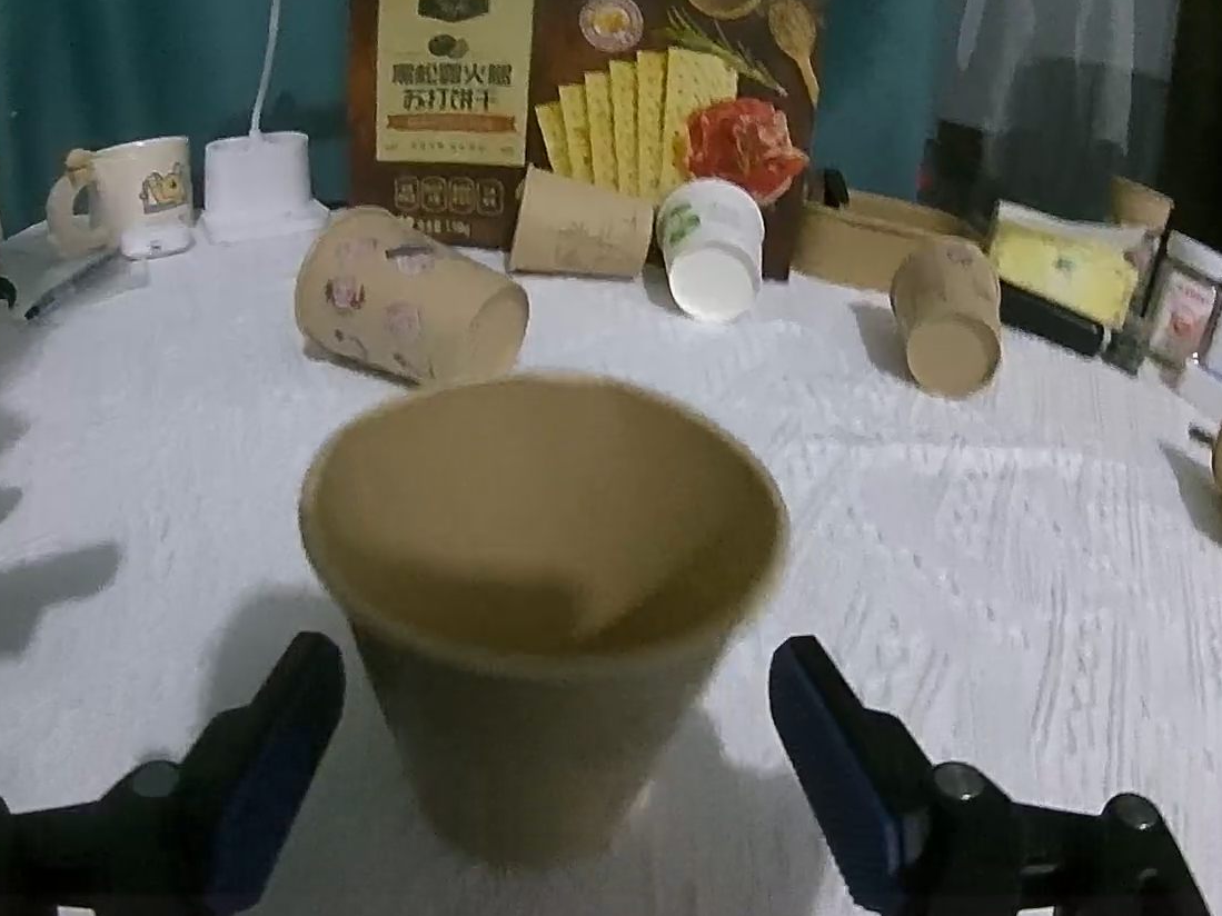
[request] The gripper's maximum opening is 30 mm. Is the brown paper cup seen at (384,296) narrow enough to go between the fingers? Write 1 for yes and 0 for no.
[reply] 0
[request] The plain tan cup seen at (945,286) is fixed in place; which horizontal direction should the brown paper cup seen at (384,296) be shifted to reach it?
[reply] right
